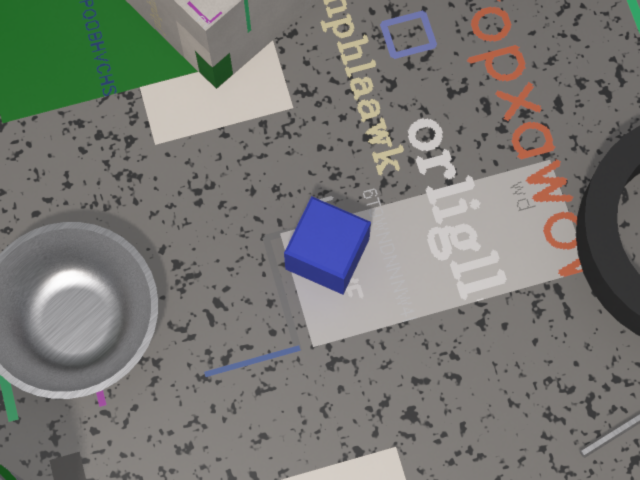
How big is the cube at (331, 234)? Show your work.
True size ≈ 3.5 cm
Endpoints: (310, 280), (343, 210)
Size in pixels = √((343 - 310)² + (280 - 210)²) = 77 px
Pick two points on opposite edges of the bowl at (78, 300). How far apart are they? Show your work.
True size ≈ 7.6 cm
Endpoints: (78, 222), (78, 396)
Size in pixels = 396 - 222 = 174 px
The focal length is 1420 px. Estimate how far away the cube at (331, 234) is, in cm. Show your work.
Depth = focal length × true size / size in pixels = 1420 × 3.5 / 77 = 64.5 cm
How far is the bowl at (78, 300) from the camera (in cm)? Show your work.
Depth = focal length × true size / size in pixels = 1420 × 7.6 / 174 = 62.0 cm
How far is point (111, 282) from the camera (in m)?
0.628
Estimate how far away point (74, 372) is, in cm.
61.5
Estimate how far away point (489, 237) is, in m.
0.639
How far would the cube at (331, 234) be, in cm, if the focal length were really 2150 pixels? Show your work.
Depth = focal length × true size / size in pixels = 2150 × 3.5 / 77 = 97.7 cm
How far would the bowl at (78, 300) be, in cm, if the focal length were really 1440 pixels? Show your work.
Depth = focal length × true size / size in pixels = 1440 × 7.6 / 174 = 62.9 cm
